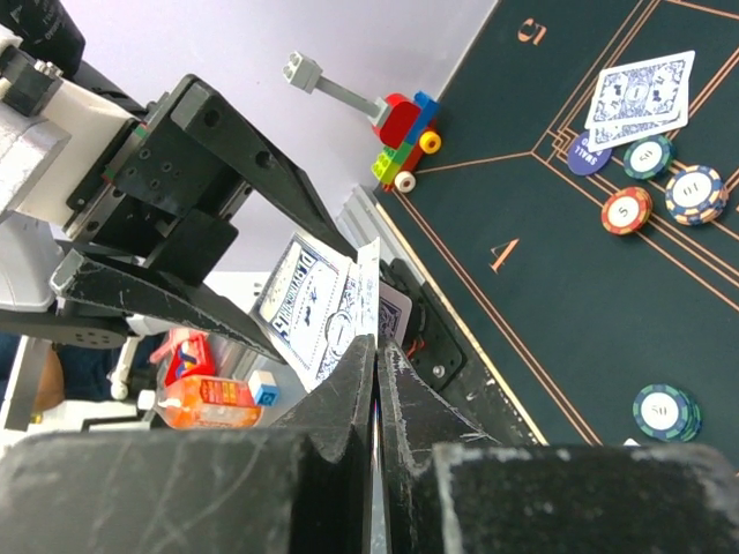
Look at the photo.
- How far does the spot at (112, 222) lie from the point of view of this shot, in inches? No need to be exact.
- It's roughly 9 in from the lens.
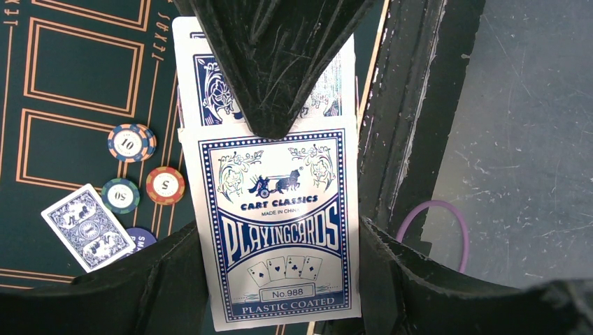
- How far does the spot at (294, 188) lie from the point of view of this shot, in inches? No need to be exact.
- It's roughly 5 in from the lens.
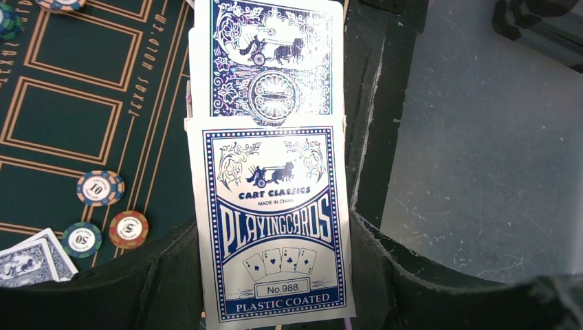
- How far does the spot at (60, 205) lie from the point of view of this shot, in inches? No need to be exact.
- It's roughly 13 in from the lens.
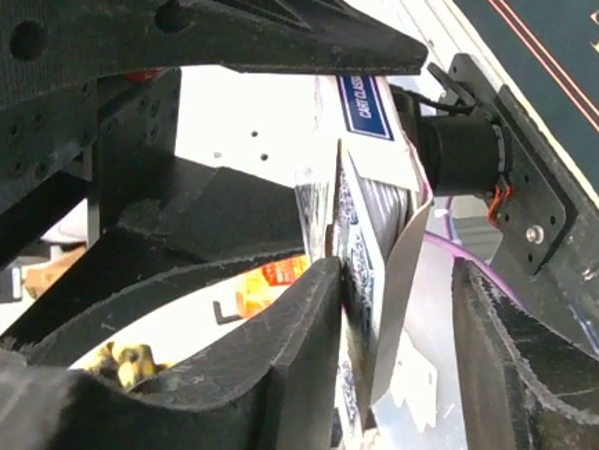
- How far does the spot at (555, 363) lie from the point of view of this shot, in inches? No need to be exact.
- It's roughly 3 in from the lens.
